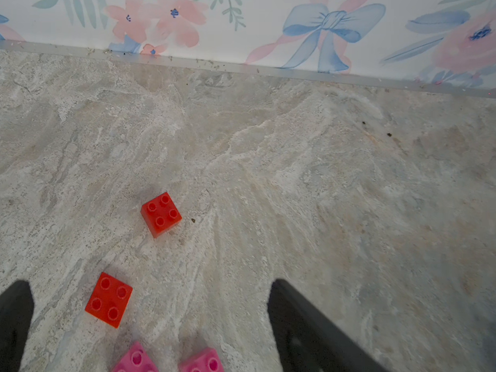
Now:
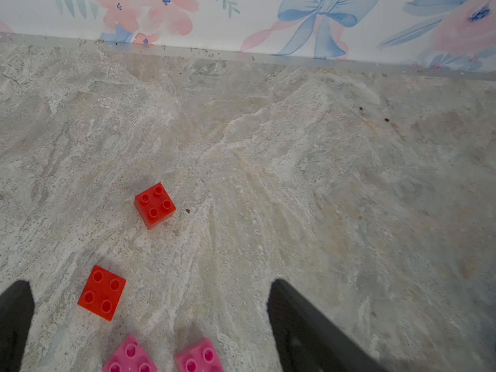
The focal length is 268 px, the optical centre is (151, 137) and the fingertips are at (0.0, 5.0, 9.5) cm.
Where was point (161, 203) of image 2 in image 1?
[168, 212]
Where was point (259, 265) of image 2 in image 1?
[263, 276]
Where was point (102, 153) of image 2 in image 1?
[110, 161]
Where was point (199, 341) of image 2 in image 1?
[204, 351]
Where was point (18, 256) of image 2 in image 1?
[27, 261]
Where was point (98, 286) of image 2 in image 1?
[105, 293]
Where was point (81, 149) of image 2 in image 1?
[89, 157]
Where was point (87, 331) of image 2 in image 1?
[94, 337]
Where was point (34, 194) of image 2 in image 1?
[43, 200]
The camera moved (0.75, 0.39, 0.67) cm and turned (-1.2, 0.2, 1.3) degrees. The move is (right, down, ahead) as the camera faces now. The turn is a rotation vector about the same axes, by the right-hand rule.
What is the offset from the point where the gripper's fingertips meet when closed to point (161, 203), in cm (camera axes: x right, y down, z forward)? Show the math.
Match in image 1: (168, 212)
Lens distortion: small
Corrected for the turn = (168, 212) rotated by (1.2, -0.2, -1.3) degrees = (169, 206)
Parallax in x = 169 - 161 = 8 px, too small to triangulate
Depth by eye ≈ 27.3 cm
Right of the camera ≈ 1.0 cm
Down from the camera ≈ 6.3 cm
Offset = (right, down, depth) - fingertips = (1.0, 6.3, 27.3) - (0.0, 5.0, 9.5) = (1.0, 1.3, 17.8) cm
Between the fingers? no
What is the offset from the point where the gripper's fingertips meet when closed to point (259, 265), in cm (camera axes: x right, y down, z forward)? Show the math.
Match in image 1: (263, 276)
Lens distortion: small
Corrected for the turn = (263, 276) rotated by (1.2, -0.2, -1.3) degrees = (264, 266)
Parallax in x = 264 - 259 = 5 px, too small to triangulate
Depth by eye ≈ 27.2 cm
Right of the camera ≈ 11.0 cm
Down from the camera ≈ 12.1 cm
Offset = (right, down, depth) - fingertips = (11.0, 12.1, 27.2) - (0.0, 5.0, 9.5) = (11.0, 7.1, 17.7) cm
Between the fingers? no
